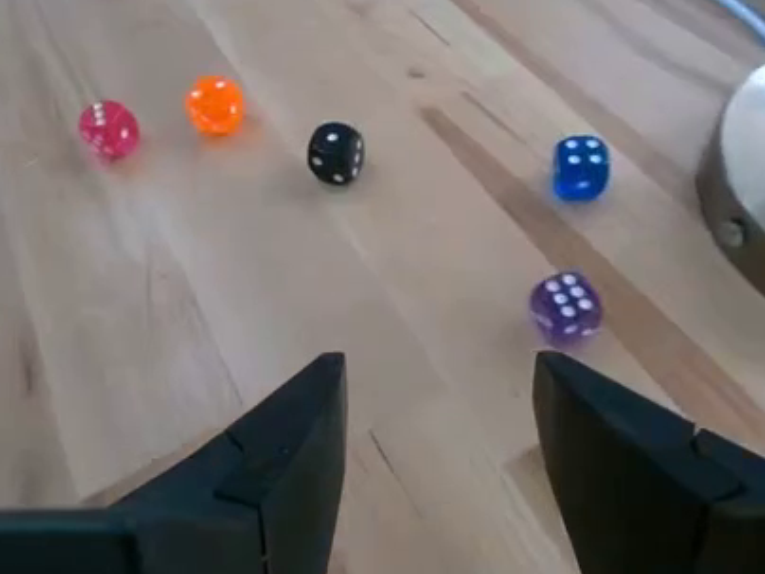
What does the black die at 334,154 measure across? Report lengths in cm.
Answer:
1.8 centimetres
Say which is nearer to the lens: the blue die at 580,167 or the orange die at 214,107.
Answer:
the blue die
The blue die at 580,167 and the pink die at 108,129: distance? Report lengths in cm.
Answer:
15.3 centimetres
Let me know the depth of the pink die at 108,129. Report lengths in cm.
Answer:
20.6 centimetres
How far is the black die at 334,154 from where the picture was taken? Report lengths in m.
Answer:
0.189 metres
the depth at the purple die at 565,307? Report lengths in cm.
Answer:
15.2 centimetres
